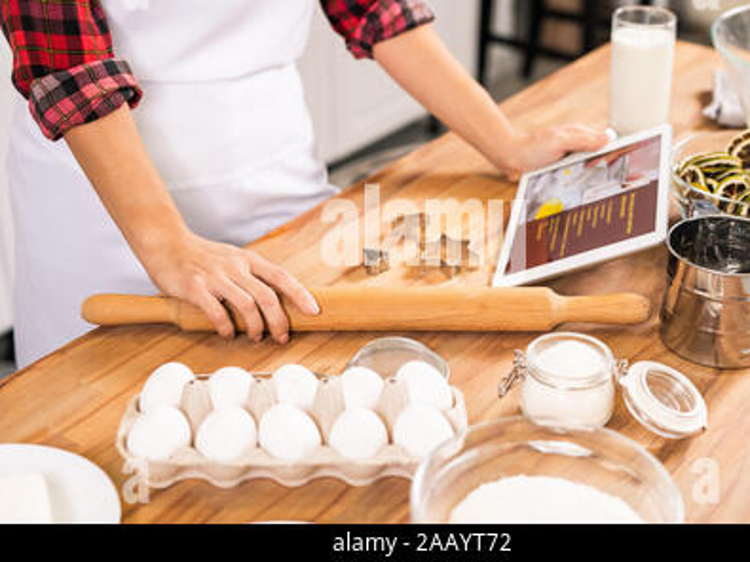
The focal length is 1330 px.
Question: Do you think the glass jar or the rolling pin is bigger in real life? Tell me briefly.
Answer: The rolling pin is the larger one.

Question: Do you think the glass bowl at pixel (x=543, y=460) or the egg carton is bigger in real life? Tell me briefly.
Answer: The egg carton is the larger one.

Question: From the camera's point of view, is the glass jar or the tablet farther away? Tell me briefly.
Answer: It would be the tablet.

Question: Pick the nearer of the rolling pin and the glass bowl at pixel (x=543, y=460). Tell me briefly.
Answer: The closer one is the glass bowl.

Question: depth of the egg carton
In meters, please. No need to be exact. Tell me briefly.
Answer: About 0.83m.

